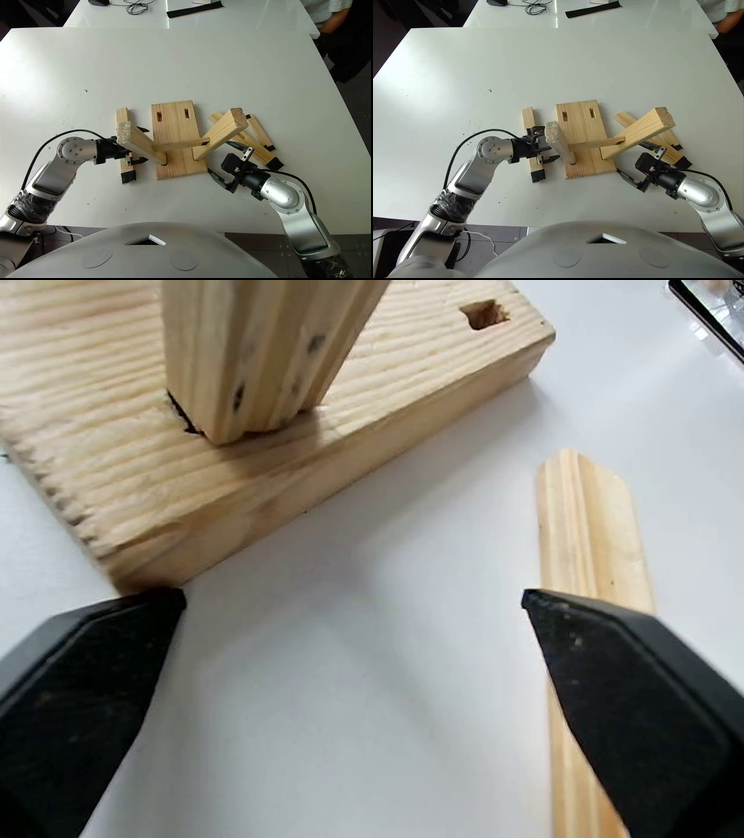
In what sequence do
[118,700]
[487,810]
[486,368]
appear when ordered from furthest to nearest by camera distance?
[486,368] → [487,810] → [118,700]

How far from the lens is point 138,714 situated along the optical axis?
79 mm

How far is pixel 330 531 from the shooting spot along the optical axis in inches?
4.73

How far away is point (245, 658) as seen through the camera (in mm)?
95

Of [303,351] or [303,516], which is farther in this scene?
[303,516]

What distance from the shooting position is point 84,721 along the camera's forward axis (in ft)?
0.21

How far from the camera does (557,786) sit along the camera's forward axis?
11.0 centimetres

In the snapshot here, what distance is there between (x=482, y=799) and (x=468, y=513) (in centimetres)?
10.3

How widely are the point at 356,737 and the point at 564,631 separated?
2.33 inches

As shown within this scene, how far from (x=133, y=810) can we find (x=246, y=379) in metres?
0.09

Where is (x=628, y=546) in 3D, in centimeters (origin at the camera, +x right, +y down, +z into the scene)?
(11.9, -1.5, 15.9)

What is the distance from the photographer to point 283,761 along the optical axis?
0.09 m

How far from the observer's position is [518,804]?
10.4cm

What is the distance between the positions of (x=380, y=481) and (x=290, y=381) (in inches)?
2.44

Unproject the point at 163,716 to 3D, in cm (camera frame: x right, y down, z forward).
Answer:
(-4.8, 3.2, 8.4)

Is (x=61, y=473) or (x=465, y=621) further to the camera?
(x=465, y=621)

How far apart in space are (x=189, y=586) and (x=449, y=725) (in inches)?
3.38

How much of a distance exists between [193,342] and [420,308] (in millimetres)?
118

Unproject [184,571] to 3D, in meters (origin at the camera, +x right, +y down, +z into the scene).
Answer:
(-0.048, -0.002, 0.093)

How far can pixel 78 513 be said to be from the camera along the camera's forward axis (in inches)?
2.79

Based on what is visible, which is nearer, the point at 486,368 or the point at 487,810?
the point at 487,810

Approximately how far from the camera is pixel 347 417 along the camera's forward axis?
0.11m

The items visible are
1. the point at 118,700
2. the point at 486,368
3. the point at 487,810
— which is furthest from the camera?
the point at 486,368
